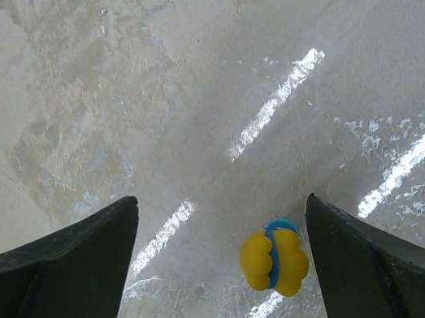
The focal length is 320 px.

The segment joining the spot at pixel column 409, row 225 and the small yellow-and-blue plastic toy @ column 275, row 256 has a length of 81 mm.
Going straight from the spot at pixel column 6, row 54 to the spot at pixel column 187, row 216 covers 174 mm.
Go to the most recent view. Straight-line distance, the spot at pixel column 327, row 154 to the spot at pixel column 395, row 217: 49 mm.
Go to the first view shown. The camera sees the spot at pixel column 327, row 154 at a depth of 175 mm.
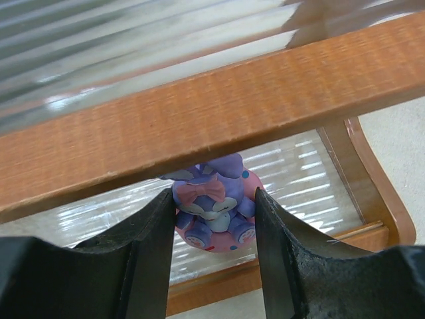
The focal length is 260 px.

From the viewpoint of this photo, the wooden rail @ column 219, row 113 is 63 mm away.
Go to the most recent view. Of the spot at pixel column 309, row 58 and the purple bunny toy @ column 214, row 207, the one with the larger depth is the purple bunny toy @ column 214, row 207.
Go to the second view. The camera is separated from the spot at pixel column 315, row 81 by 64 mm.
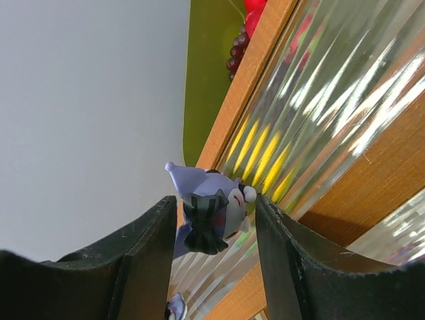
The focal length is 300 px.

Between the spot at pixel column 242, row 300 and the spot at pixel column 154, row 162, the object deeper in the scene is the spot at pixel column 154, row 162.
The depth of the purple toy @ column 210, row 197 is 136 mm.
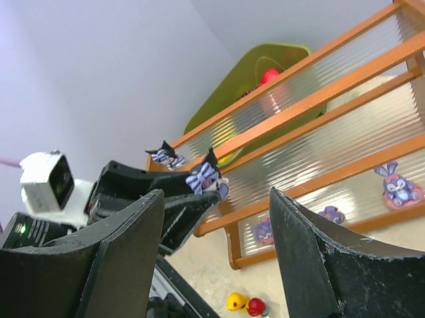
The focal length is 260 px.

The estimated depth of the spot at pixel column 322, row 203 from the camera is 582 mm.
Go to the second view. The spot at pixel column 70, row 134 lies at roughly 65 mm from the camera.
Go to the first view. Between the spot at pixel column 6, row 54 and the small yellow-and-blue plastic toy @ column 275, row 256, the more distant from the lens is the spot at pixel column 6, row 54.
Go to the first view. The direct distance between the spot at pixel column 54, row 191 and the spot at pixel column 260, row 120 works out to 150 mm.
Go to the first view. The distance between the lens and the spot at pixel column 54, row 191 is 224 mm.
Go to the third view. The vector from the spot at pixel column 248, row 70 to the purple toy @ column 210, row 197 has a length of 67 mm.
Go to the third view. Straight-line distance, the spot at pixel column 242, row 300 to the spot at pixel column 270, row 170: 79 mm.
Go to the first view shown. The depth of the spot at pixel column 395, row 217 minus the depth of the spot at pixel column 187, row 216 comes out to -32 mm.
